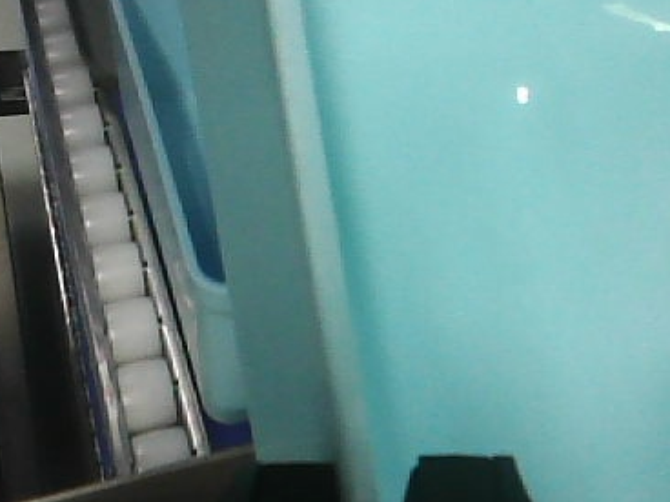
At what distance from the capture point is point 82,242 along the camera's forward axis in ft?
1.635

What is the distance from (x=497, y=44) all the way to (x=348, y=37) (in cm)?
4.0

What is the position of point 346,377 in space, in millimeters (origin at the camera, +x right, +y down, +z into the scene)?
(1, 16, 110)

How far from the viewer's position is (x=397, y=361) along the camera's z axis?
0.617 feet

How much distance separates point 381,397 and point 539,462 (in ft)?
0.187

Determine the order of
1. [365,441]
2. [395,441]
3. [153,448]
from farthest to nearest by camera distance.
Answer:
1. [153,448]
2. [395,441]
3. [365,441]

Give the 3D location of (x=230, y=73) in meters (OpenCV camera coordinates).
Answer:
(-0.016, -0.028, 0.143)

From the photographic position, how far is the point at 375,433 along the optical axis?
169mm

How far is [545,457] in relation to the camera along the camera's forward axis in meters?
0.215

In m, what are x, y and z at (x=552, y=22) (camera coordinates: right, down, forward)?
(0.056, -0.059, 0.231)

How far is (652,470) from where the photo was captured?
0.229m

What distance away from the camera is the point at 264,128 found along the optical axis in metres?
0.126

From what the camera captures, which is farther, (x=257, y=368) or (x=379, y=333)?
(x=379, y=333)

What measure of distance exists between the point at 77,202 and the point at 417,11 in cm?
33.5

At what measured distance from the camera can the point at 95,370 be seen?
45.5 centimetres

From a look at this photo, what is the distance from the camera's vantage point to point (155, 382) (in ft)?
1.464

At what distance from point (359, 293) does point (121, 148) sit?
36.6 cm

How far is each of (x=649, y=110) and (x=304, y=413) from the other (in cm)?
16.7

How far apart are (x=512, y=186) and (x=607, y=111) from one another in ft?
0.122

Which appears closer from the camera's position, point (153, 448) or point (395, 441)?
point (395, 441)

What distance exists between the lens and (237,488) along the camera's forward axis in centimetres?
10.3

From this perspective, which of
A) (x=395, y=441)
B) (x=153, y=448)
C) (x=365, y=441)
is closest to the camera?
(x=365, y=441)

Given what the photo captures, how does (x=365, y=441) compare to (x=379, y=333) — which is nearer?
(x=365, y=441)
